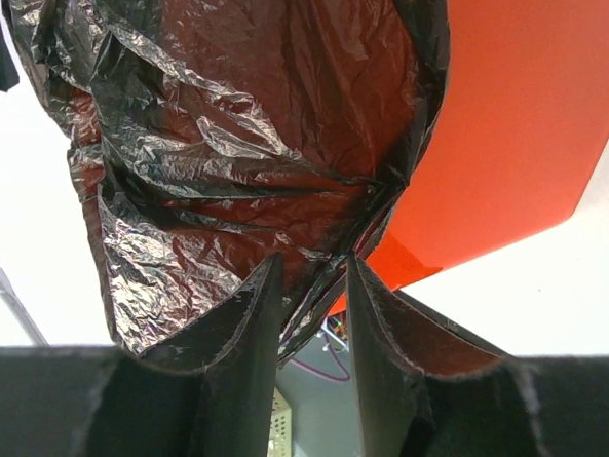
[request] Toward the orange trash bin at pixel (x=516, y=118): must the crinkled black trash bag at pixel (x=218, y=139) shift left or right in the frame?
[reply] Right
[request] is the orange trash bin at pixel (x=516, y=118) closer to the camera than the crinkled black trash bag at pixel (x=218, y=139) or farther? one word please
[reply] Farther
